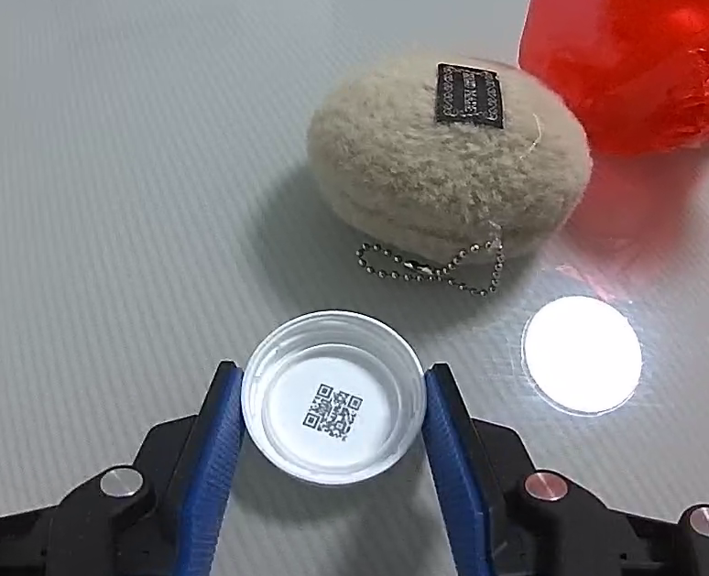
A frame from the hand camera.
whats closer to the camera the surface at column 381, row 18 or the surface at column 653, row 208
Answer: surface at column 653, row 208
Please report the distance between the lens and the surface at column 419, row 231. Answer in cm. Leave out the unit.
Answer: 13.1
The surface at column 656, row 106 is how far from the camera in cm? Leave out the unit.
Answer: 13.9
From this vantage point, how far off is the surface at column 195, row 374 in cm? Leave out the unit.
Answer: 13.4
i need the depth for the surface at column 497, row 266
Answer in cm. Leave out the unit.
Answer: 14.4
